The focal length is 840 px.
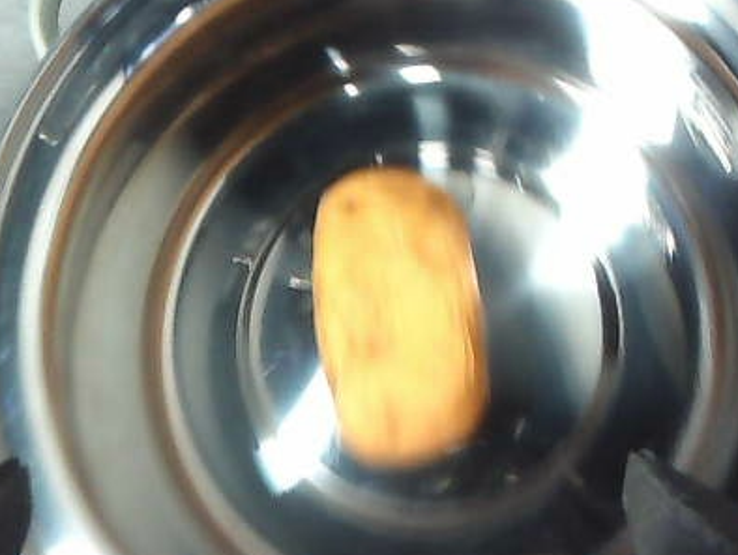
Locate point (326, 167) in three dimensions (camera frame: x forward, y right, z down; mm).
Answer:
(311, -16, -40)

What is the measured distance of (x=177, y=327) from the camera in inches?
11.63

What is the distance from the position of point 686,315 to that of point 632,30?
0.091 metres

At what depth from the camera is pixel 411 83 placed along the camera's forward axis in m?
0.287

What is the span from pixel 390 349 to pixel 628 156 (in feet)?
0.319

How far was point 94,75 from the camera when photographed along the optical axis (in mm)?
242

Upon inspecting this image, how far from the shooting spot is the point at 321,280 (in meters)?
0.258

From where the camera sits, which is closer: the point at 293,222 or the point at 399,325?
the point at 399,325

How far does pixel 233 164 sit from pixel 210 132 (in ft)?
0.060

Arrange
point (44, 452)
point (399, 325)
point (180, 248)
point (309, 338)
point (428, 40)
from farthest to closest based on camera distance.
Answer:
point (309, 338) > point (180, 248) > point (428, 40) > point (399, 325) > point (44, 452)

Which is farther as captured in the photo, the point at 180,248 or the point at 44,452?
the point at 180,248

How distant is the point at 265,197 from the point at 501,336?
0.101 metres

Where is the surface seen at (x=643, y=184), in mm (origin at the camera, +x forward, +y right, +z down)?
(270, 85, -29)

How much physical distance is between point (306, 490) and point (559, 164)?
0.142 metres

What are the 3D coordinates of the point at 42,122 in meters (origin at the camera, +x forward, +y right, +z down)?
(0.238, -0.093, -0.044)

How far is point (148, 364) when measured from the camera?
277 millimetres

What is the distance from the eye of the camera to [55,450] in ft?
0.741

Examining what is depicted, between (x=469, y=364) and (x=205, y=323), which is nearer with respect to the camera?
(x=469, y=364)

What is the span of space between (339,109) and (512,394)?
0.389 feet

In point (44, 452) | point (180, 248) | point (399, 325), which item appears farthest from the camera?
point (180, 248)

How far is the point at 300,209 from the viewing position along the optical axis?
31.6cm

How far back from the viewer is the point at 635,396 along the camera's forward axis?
0.287m

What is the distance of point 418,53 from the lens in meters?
0.275
